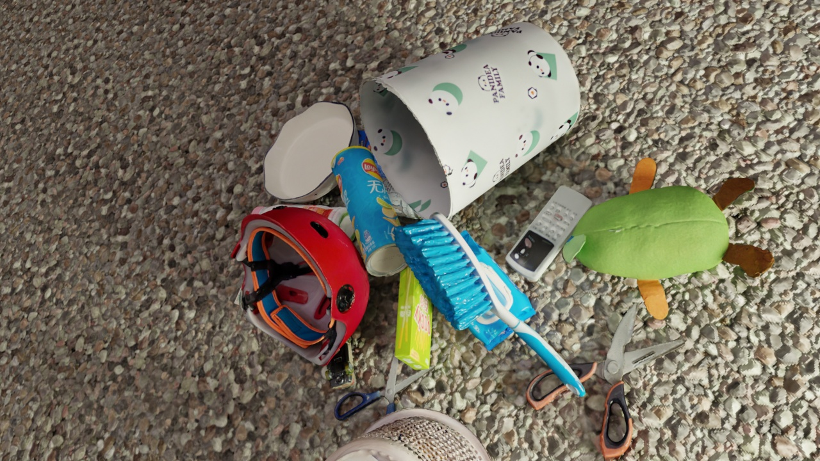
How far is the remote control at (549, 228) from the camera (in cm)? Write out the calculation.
Edge pixels: (578, 192), (517, 272)
Physical size parallel to the image plane ~ 14.9 cm
Size in pixels = sqrt((578 - 517)**2 + (272 - 192)**2) = 101 px
Focal length ~ 590 px
Depth = focal length * physical size / size in pixels = 590 * 14.9 / 101 = 87.0 cm
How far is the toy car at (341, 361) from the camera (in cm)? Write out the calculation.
Edge pixels: (347, 340), (352, 385)
Physical size parallel to the image plane ~ 7.0 cm
Size in pixels = sqrt((352 - 347)**2 + (385 - 340)**2) = 45 px
Depth = focal length * physical size / size in pixels = 590 * 7.0 / 45 = 91.8 cm
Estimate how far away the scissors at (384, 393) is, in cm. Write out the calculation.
Edge pixels: (334, 415), (432, 368)
Physical size parallel to the image plane ~ 16.1 cm
Size in pixels = sqrt((432 - 334)**2 + (415 - 368)**2) = 109 px
Depth = focal length * physical size / size in pixels = 590 * 16.1 / 109 = 87.1 cm
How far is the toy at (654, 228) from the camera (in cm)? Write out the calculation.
Edge pixels: (562, 256), (773, 256)
Physical size parallel to the image plane ~ 28.0 cm
Size in pixels = 773 - 562 = 211 px
Depth = focal length * physical size / size in pixels = 590 * 28.0 / 211 = 78.3 cm
